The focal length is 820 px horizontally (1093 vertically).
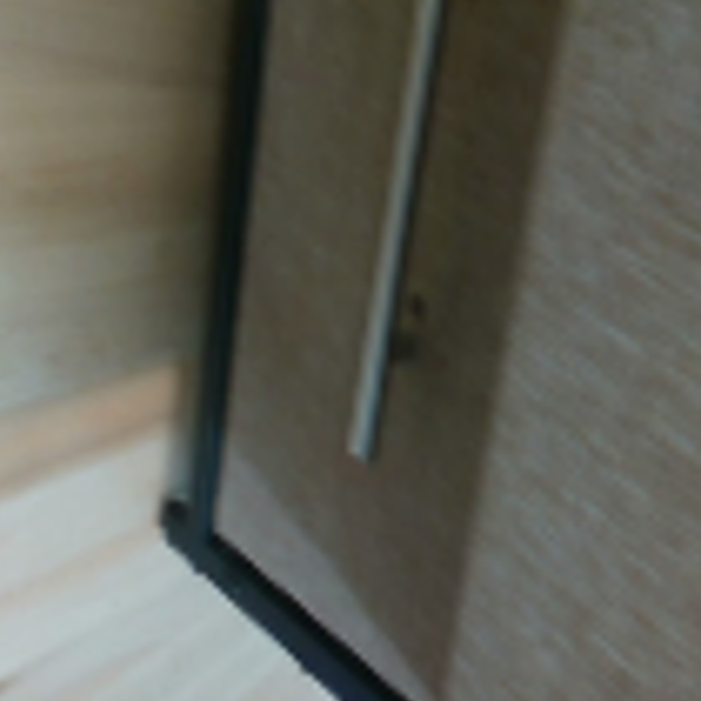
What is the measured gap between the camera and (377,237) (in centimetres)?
38.3

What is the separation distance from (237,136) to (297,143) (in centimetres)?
3.6

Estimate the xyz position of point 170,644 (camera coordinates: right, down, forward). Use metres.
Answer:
(-0.111, 0.136, 0.509)

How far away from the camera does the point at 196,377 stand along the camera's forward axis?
468 mm

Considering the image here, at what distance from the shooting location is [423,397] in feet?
1.259

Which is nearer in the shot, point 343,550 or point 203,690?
point 343,550

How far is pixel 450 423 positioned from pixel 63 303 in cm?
18.2

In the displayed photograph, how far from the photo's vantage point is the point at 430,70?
33.5 cm

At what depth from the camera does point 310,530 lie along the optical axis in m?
0.425

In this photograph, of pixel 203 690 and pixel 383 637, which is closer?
pixel 383 637

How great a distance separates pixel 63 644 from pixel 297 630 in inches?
4.81

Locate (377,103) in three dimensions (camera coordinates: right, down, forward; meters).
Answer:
(0.012, -0.085, 0.379)

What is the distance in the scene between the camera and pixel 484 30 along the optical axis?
0.344m

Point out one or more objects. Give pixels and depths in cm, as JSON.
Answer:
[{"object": "topmost drawer", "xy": [370, 337], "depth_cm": 36.6}]

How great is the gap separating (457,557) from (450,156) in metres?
0.136

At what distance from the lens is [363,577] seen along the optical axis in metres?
0.409

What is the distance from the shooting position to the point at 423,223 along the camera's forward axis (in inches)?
14.40
